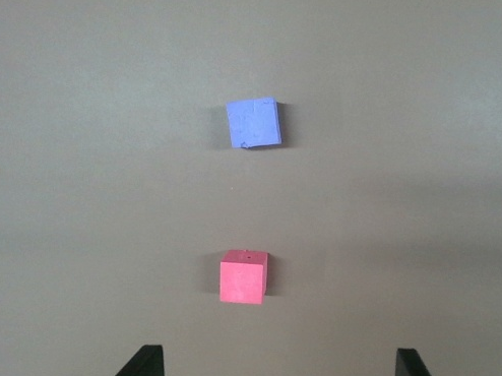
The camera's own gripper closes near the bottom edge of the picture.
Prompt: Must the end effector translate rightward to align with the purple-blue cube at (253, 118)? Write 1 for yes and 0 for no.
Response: 0

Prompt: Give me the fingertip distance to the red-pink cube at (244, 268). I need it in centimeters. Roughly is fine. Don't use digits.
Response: thirty-nine centimetres

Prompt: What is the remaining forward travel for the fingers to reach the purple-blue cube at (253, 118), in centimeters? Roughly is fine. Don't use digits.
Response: thirty-six centimetres

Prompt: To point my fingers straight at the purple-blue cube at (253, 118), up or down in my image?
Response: up

